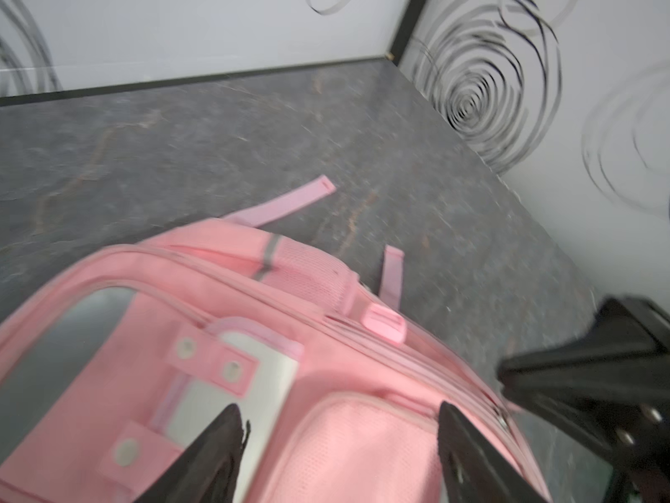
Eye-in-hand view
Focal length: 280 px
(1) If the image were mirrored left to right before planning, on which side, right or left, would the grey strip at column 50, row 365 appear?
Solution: right
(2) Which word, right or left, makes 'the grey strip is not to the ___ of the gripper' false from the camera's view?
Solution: left
